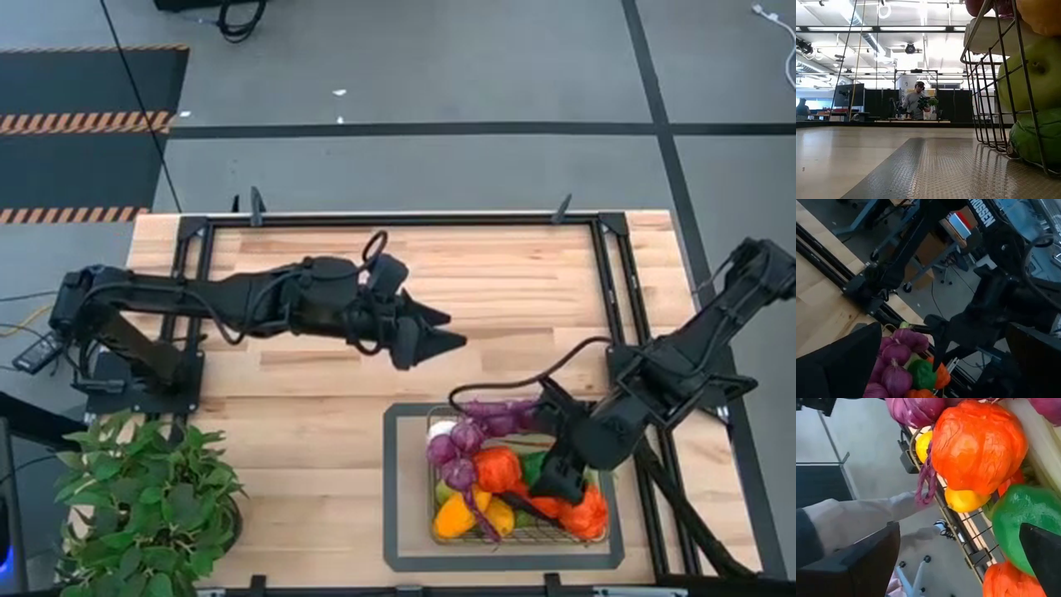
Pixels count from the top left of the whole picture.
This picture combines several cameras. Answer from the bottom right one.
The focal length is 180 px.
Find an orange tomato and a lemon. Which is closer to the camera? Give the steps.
Orange tomato: pixel (977, 445), depth ≈ 11.7 cm
Lemon: pixel (963, 500), depth ≈ 21.9 cm
Compare the depths: 11.7 < 21.9
Closer to the camera: orange tomato
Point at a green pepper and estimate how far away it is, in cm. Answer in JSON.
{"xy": [1022, 508], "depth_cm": 12.2}
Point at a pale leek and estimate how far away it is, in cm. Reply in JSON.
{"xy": [1057, 453], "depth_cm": 12.7}
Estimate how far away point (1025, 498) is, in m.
0.12
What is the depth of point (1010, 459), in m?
0.12
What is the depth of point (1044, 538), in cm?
8.4
